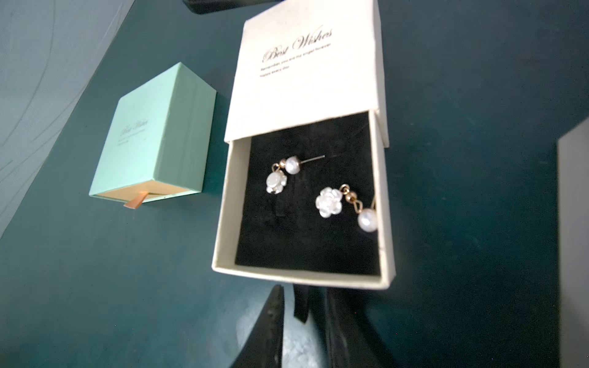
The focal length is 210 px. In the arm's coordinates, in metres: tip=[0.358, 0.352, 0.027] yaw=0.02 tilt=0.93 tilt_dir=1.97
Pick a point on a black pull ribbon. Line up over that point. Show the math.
Black pull ribbon: pixel (301, 306)
Where the gripper would land: (308, 296)
Gap right in the picture: about -0.004 m
Gap up in the picture: about -0.005 m
Picture right, in the arm's axes = (cos(yaw), sin(yaw)) = (cos(0.02), sin(0.02)) = (1.000, 0.020)
Picture up, in the arm's axes = (-sin(yaw), cos(yaw)) = (-0.020, 1.000)
Move = gap right * picture right + gap up * picture up = -0.004 * (1.000, 0.020) + (-0.005) * (-0.020, 1.000) = (-0.004, -0.005) m
New position = tip + move = (0.358, 0.352) + (-0.004, -0.005) = (0.354, 0.347) m
Distance to move = sqrt((-0.004)^2 + (-0.005)^2) = 0.006 m
Lined up to begin with (within 0.02 m)? 0.006 < 0.02, so yes
